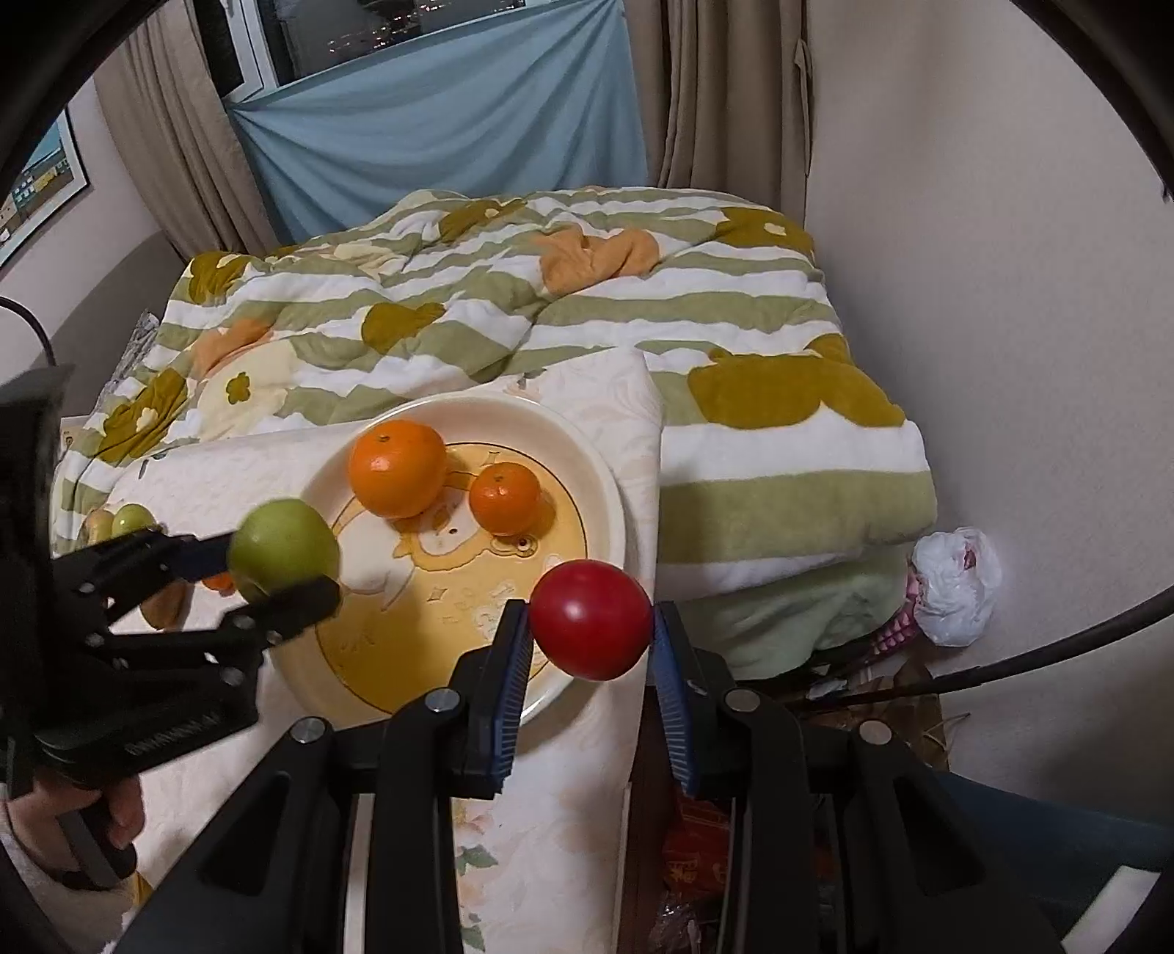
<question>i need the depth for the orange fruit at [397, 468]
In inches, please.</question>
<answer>The orange fruit at [397, 468] appears at a camera distance of 8.6 in.</answer>
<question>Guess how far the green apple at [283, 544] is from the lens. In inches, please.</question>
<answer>From the lens, the green apple at [283, 544] is about 5.7 in away.</answer>
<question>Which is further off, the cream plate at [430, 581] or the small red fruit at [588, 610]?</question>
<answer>In terms of distance to the camera, between the cream plate at [430, 581] and the small red fruit at [588, 610] the larger belongs to the cream plate.</answer>
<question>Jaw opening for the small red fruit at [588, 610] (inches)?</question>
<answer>The small red fruit at [588, 610] is roughly 1.3 in across.</answer>
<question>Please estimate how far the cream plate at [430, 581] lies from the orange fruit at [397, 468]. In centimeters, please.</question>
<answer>Between the cream plate at [430, 581] and the orange fruit at [397, 468], the distance is 6.1 cm.</answer>
